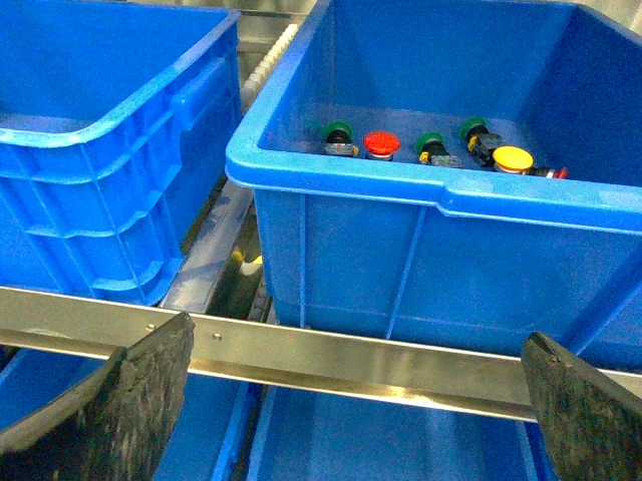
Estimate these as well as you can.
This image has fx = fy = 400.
Question: how far away is the red button at (x=381, y=142) from the camera in this shot
Measure in centimetres.
Answer: About 44.9 cm

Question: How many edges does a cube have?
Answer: 12 edges

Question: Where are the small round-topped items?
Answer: in the right blue bin

Question: If you measured straight from the yellow button at (x=513, y=157) to point (x=279, y=329) with a ruler, what would you get? Measure in centimetres.
Answer: About 33.7 cm

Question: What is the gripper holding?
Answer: nothing

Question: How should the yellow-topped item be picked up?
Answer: Lower the open gripper into the bin from above and grip it gently by its sides.

Question: Distance of point (x=112, y=273) relative to point (x=592, y=467)? Measure in centimetres.
Answer: About 30.9 cm

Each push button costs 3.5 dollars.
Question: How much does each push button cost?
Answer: 3.5 dollars

Question: In this picture, how far from the camera is point (x=279, y=329)? Measure in centimetres.
Answer: About 28.4 cm

